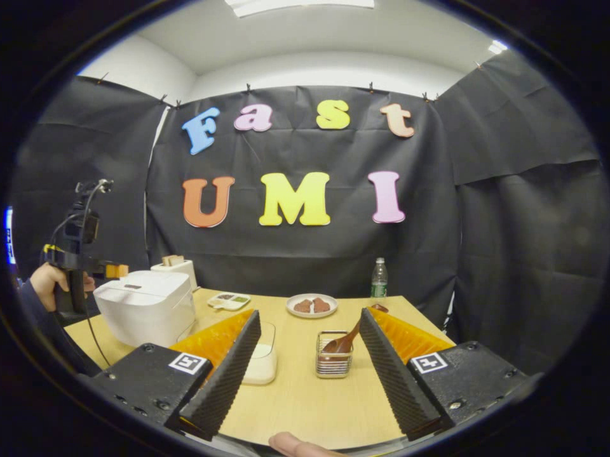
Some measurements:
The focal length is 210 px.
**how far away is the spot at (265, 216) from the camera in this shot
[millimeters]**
991 mm.

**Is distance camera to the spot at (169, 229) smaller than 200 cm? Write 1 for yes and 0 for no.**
1

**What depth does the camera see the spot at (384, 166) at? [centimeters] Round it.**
94 cm.

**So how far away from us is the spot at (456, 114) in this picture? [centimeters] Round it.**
72 cm.

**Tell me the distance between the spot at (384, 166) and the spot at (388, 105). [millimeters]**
498 mm.

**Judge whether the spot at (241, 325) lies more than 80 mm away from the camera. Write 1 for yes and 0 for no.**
1

